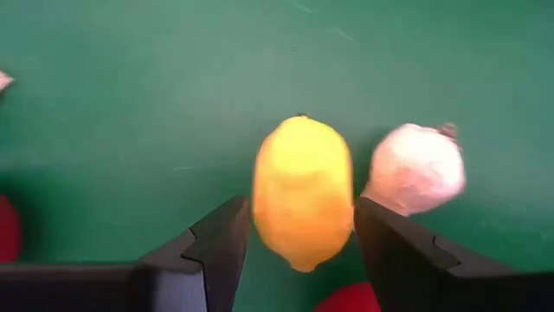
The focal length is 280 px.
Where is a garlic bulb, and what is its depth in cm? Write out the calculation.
Position in the image: (417, 169)
Edges: (375, 151), (460, 192)
Size in pixels = √((460 - 375)² + (192 - 151)²) = 94 px
True size ≈ 3.9 cm
Depth = focal length · true size / size in pixels = 280 · 3.9 / 94 = 11.6 cm
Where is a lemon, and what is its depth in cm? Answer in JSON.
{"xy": [302, 191], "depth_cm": 10.9}
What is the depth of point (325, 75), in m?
0.15
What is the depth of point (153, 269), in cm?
3.8
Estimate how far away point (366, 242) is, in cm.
9.4
